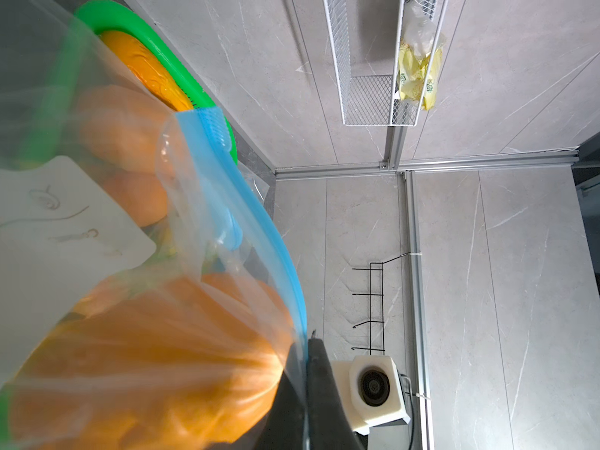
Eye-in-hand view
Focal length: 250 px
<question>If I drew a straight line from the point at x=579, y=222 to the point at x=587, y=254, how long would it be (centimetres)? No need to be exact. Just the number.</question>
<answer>9</answer>
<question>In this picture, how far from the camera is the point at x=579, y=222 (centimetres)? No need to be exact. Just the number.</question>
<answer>71</answer>
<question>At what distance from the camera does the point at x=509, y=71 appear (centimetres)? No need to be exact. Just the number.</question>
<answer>47</answer>
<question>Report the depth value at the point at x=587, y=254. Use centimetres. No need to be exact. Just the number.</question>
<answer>70</answer>
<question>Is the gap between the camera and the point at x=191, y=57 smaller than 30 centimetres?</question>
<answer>Nope.</answer>
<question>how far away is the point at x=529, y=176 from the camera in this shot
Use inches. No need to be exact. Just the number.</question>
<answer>30</answer>
